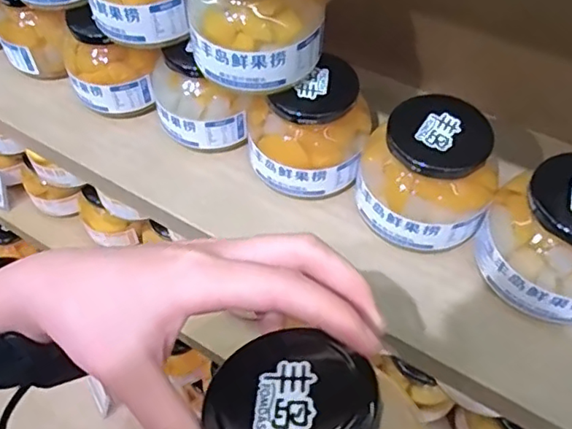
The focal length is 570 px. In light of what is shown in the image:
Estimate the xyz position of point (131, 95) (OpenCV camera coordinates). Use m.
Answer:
(-0.130, -0.100, 0.463)

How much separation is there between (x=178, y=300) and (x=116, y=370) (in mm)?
35

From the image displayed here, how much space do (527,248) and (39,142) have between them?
0.393 metres

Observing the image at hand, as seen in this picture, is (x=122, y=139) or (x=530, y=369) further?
(x=122, y=139)

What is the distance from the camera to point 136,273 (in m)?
0.216

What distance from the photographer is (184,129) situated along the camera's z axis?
44.3cm

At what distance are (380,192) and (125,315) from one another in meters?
0.227

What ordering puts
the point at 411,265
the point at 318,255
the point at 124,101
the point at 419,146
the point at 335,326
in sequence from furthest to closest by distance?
the point at 124,101, the point at 411,265, the point at 419,146, the point at 318,255, the point at 335,326

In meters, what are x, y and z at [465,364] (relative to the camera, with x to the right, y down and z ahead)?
(0.112, 0.094, 0.383)

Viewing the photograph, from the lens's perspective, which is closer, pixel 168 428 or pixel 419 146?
pixel 168 428

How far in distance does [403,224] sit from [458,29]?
0.594 feet

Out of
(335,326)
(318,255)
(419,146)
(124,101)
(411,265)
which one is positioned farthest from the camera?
(124,101)

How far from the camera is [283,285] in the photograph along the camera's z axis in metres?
0.206

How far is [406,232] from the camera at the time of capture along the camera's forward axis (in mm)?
396

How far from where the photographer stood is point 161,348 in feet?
0.716

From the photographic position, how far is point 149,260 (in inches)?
8.64

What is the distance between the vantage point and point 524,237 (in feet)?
1.235

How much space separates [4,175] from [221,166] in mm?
367

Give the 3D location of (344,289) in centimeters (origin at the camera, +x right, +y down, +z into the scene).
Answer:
(2.2, 2.8, 22.7)

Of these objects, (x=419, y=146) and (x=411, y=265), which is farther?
(x=411, y=265)

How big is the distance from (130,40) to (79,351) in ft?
0.858

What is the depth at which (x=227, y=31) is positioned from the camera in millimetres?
349

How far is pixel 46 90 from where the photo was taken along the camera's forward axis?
0.519 meters
